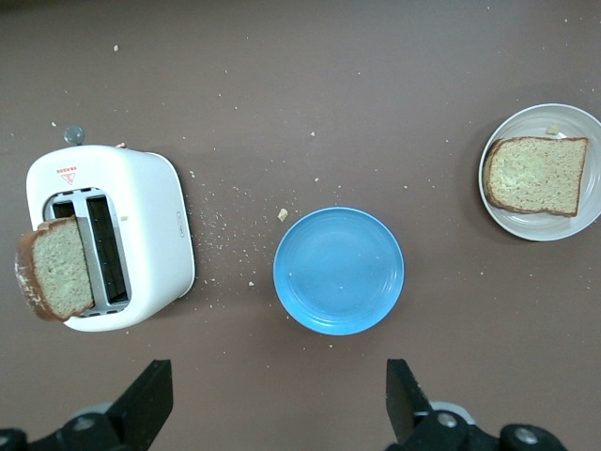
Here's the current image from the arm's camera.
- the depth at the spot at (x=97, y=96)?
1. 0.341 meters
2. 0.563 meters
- 2.
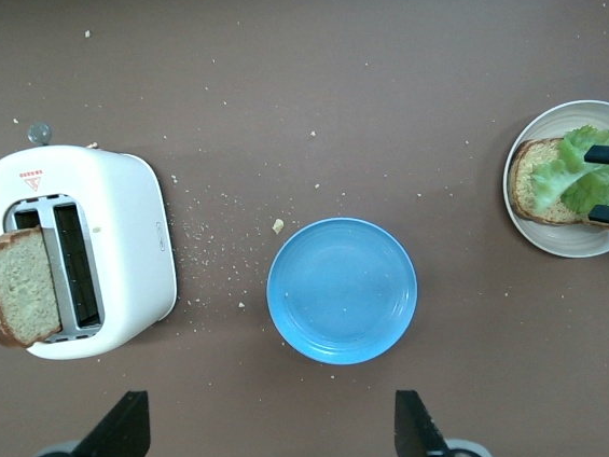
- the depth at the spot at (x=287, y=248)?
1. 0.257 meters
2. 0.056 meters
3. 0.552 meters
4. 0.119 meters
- 3.
